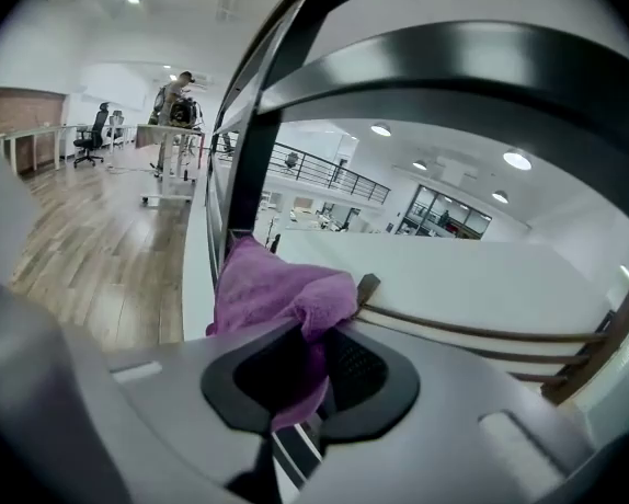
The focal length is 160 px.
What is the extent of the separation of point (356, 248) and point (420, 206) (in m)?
6.445

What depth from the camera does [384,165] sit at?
603.5cm

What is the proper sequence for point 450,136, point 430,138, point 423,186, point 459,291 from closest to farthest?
point 459,291
point 450,136
point 430,138
point 423,186

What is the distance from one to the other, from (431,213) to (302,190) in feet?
18.050

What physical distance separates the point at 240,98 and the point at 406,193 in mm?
8197

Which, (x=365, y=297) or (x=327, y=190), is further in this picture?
(x=327, y=190)

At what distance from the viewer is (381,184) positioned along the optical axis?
667.3 cm

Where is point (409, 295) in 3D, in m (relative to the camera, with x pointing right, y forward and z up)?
(0.853, 1.357, -0.403)

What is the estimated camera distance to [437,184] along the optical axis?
5.044 metres

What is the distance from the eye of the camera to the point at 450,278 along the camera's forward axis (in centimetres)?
108.5

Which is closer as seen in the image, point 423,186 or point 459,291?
point 459,291

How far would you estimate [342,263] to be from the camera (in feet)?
6.597

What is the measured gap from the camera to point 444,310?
110.4 cm

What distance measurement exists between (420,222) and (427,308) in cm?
662.5

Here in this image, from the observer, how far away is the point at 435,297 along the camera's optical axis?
46.19 inches

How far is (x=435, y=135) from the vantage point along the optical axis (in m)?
3.629

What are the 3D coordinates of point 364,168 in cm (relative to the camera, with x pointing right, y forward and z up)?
(193.6, 572.4, 322.4)
